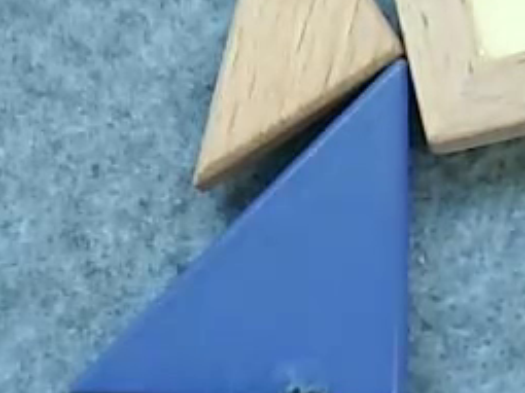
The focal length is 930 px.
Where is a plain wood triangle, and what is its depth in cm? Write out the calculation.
Position in the image: (311, 38)
Edge pixels: (232, 18), (396, 57)
Span in pixels = sqrt((396 - 232)^2 + (57 - 18)^2) = 169 px
Physical span ≈ 2.3 cm
Distance = focal length * physical span / span in pixels = 930 * 2.3 / 169 = 12.7 cm
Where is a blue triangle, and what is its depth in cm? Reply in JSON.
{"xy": [289, 305], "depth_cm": 12.2}
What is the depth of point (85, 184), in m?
0.137
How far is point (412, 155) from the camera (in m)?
0.130
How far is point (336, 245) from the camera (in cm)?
12.2
